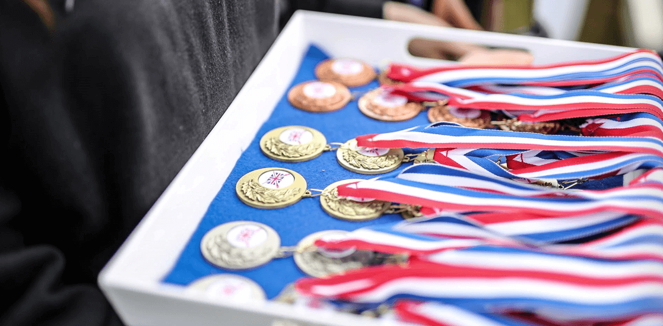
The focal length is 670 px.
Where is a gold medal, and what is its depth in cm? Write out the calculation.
Position in the image: (327, 257)
Edges: (294, 253), (371, 259)
Size in the image = √((371 − 294)² + (259 − 253)²) = 77 px
Real size ≈ 5.0 cm
Distance = focal length × real size / size in the image = 670 × 5.0 / 77 = 43.5 cm
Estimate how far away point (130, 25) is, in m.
0.408
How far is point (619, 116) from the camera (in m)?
0.536
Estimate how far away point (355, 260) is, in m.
0.433
